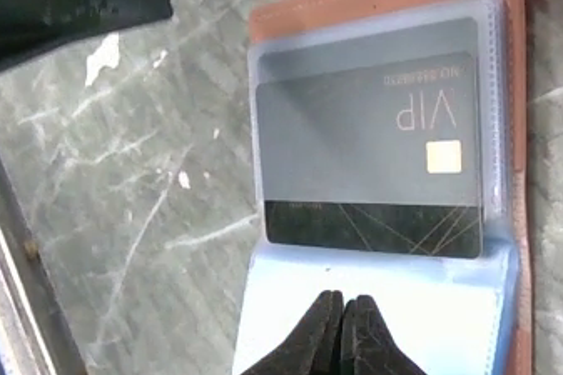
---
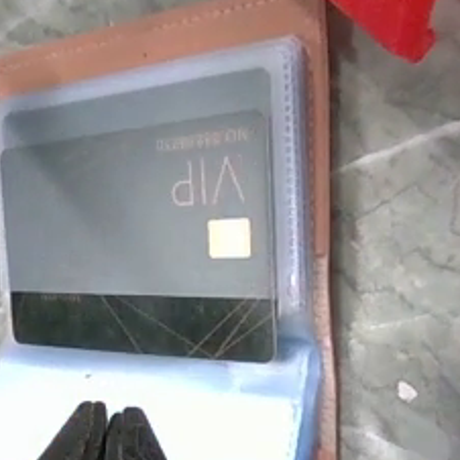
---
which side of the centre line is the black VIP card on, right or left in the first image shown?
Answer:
Right
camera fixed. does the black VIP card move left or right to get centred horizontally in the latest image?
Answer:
Right
